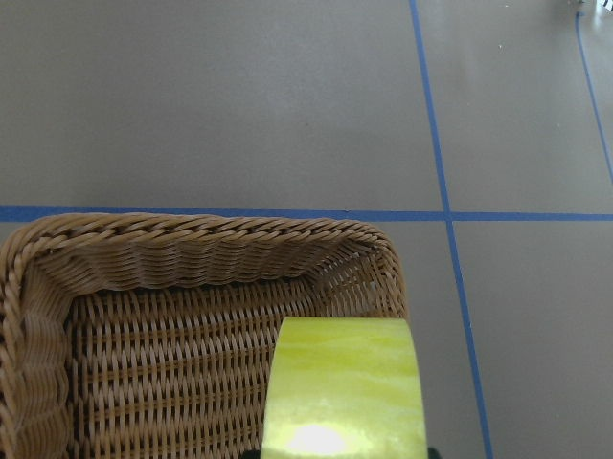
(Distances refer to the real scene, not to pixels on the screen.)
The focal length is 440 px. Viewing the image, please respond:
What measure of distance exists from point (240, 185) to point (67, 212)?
12.1 cm

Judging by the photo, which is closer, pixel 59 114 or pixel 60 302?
pixel 60 302

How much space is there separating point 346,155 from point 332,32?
12.3cm

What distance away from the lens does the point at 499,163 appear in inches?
20.78

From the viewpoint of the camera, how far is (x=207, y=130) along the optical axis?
13.24 inches

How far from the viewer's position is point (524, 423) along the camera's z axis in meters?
0.460

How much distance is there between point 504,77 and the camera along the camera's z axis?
0.571 metres

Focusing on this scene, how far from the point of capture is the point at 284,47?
39.2cm

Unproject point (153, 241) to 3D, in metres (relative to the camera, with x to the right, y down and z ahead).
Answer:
(-0.081, 0.005, 0.236)

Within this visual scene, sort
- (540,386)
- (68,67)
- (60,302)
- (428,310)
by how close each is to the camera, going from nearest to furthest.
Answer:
(60,302) < (68,67) < (428,310) < (540,386)

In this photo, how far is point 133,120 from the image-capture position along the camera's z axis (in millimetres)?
308

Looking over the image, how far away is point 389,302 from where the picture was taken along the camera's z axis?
0.311 meters

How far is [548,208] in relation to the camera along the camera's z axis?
0.564 metres

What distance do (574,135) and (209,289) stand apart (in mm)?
594

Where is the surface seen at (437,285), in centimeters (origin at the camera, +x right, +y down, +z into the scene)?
(12.7, 5.3, 43.3)

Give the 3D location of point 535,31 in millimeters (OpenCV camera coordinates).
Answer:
(332, -290, 640)

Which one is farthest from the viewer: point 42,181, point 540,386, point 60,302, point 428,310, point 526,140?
point 526,140

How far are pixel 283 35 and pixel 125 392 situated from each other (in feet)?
1.023

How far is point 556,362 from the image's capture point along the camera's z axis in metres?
0.508

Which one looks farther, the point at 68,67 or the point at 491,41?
the point at 491,41

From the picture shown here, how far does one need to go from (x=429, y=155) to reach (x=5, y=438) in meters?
0.415

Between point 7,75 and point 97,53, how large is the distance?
2.29 inches

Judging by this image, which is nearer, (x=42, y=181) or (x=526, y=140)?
(x=42, y=181)
